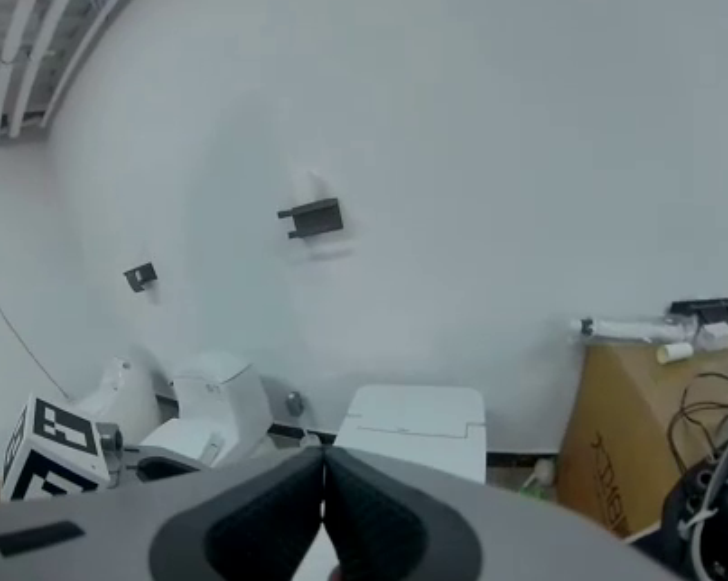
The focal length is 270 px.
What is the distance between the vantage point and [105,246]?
131.3 cm

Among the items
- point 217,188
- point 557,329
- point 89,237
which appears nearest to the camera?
point 557,329

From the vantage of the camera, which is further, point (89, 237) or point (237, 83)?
point (89, 237)

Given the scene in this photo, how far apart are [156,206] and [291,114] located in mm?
823

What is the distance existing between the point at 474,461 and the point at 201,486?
2.220 ft

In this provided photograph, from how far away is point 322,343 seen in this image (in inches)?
40.27

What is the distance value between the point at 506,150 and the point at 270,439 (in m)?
1.395

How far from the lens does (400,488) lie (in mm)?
70

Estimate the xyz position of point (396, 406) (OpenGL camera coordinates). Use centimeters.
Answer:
(10.3, -34.6, -77.5)

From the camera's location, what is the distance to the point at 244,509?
0.179 feet

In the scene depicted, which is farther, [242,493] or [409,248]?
[409,248]

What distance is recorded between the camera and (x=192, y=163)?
3.018ft

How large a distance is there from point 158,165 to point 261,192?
60.6cm

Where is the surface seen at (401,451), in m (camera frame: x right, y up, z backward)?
(0.104, -0.402, -0.620)

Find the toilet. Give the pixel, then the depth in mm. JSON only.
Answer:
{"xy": [418, 428], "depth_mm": 681}

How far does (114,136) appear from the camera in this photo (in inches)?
39.00

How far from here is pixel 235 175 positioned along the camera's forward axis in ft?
2.920

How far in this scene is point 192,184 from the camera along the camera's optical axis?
0.956m
